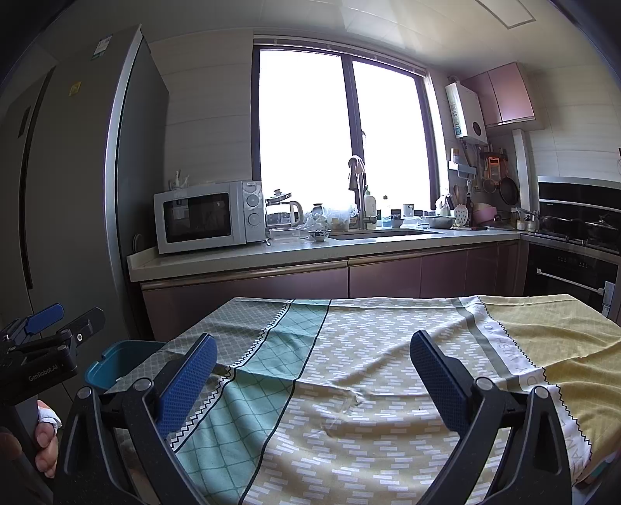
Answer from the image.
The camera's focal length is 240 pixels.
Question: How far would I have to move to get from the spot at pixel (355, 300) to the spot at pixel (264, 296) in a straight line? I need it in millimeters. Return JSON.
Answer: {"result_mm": 350}

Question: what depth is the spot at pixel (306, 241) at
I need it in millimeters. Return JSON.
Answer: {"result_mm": 952}

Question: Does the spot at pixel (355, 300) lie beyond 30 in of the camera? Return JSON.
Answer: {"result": false}

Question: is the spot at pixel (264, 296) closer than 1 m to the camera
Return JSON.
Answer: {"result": true}

